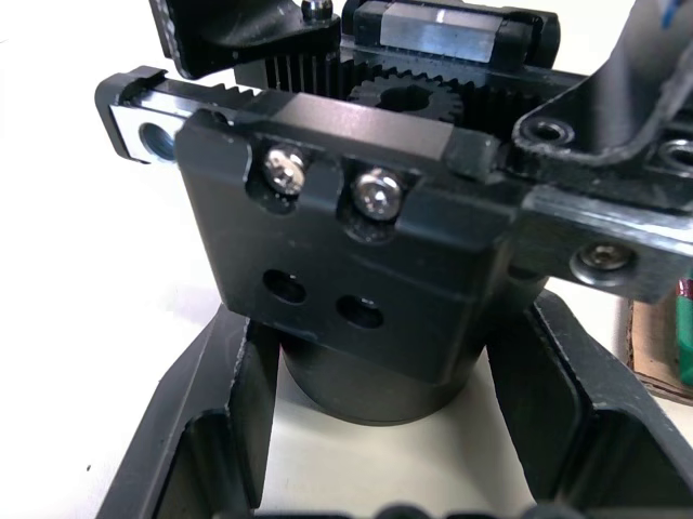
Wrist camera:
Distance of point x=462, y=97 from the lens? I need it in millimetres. ~64 millimeters.
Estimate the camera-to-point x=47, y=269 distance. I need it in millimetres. ~110 millimeters.
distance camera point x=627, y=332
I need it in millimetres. ~103 millimeters.
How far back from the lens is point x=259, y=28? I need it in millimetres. ~61 millimeters.
